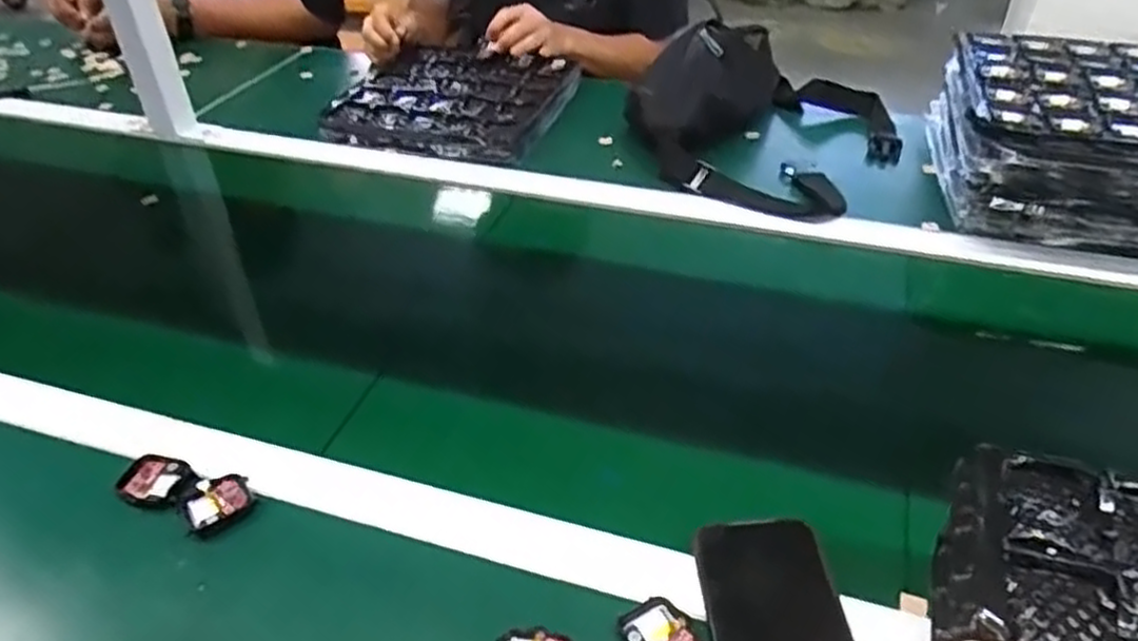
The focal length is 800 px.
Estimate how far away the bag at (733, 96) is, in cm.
95.5
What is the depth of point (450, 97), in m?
1.069
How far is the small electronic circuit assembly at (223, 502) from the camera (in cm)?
55.8
